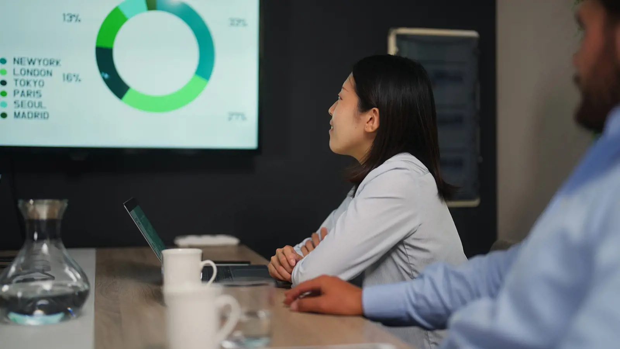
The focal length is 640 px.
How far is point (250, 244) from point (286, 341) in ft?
6.30

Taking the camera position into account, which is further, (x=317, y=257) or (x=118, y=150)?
(x=118, y=150)

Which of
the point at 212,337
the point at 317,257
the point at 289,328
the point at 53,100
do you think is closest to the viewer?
the point at 212,337

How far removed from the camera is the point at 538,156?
10.2 ft

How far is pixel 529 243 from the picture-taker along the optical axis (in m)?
0.94

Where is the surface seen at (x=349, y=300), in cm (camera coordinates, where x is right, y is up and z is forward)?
(8, -26, 132)

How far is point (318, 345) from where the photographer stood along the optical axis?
1077 millimetres

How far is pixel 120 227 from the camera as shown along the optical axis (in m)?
2.87

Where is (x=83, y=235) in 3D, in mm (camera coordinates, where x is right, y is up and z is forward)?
(-999, -268, 2832)

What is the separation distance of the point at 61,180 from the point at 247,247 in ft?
2.82

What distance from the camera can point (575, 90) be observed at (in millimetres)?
2869

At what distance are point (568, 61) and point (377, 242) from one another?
176 centimetres

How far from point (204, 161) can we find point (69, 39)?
30.6 inches

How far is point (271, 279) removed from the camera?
1.83 meters

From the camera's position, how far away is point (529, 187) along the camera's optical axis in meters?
3.14

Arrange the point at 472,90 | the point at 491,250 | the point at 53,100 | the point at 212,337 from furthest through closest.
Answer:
the point at 472,90, the point at 53,100, the point at 491,250, the point at 212,337

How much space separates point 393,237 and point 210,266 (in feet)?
2.42

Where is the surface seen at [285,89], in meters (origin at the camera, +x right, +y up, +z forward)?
(-0.12, 0.40, 3.05)

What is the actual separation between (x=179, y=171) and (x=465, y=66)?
1512 mm

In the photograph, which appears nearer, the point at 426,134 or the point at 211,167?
the point at 426,134

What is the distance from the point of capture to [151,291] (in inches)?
65.7

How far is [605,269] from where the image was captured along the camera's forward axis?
28.9 inches

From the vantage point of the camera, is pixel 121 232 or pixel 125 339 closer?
pixel 125 339
